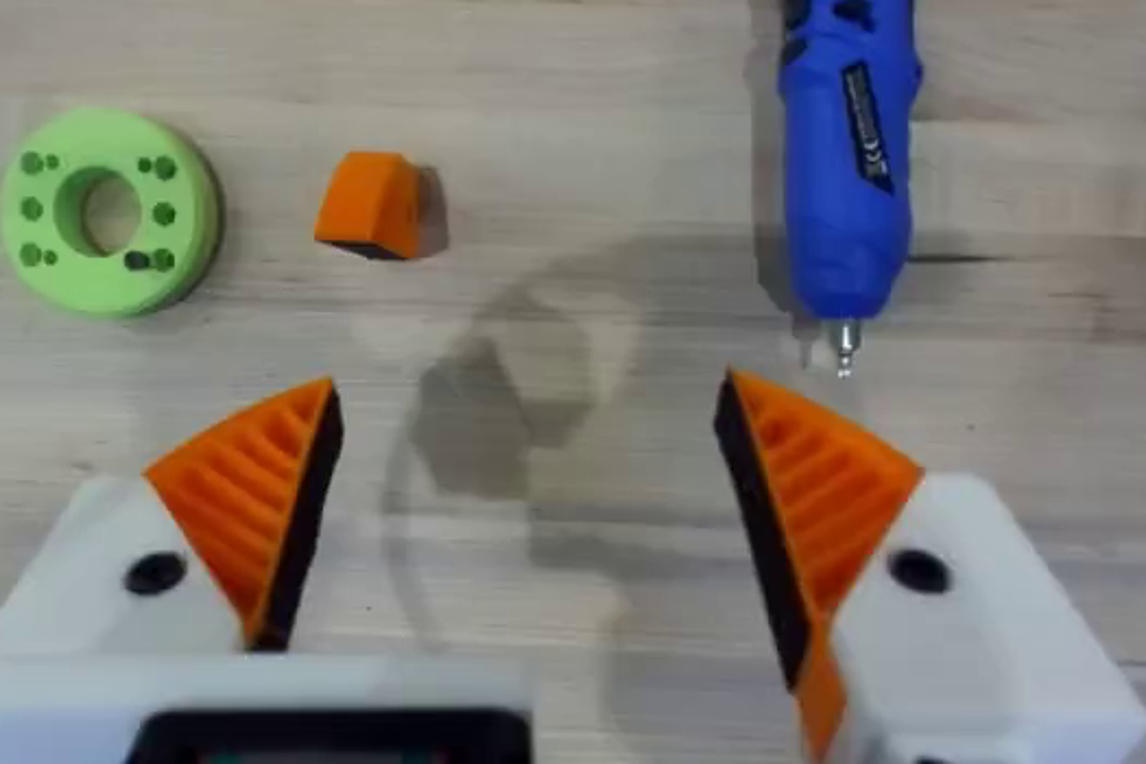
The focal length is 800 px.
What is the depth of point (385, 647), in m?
0.36
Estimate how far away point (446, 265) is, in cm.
35.2
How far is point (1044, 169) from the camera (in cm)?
34.0
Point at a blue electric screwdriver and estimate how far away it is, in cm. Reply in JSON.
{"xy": [852, 73], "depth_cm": 30.0}
